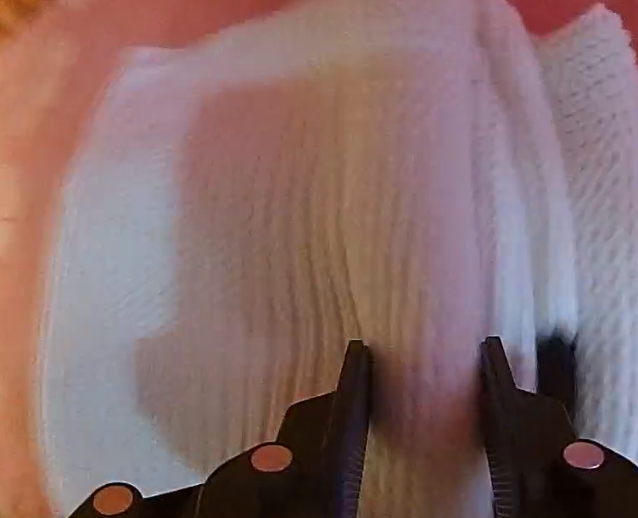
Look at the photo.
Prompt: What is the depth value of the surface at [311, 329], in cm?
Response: Depth: 14.8 centimeters.

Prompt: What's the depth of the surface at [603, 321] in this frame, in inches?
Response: 4.9 inches.

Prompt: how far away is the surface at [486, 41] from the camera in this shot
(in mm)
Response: Estimated at 139 millimeters.

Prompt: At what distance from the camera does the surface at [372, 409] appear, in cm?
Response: It's roughly 12.0 centimeters from the lens.

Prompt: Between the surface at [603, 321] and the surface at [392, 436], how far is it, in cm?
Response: Best guess: 6.3 centimeters.

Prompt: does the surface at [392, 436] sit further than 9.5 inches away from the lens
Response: No

